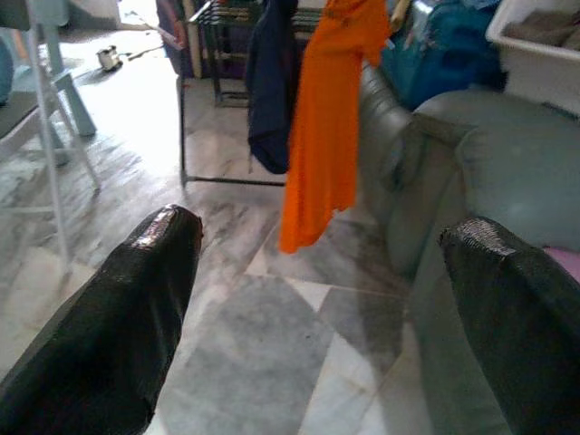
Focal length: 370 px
The point at <372, 41> — depth? Reply in plain English.
That's 78.1cm.
What is the distance between the camera and the point at <499, 395>? Reply in plain English.
Roughly 7.8cm.
Estimate the distance from the camera to the point at <458, 261>. Reply in plain English.
Maybe 9.2cm.
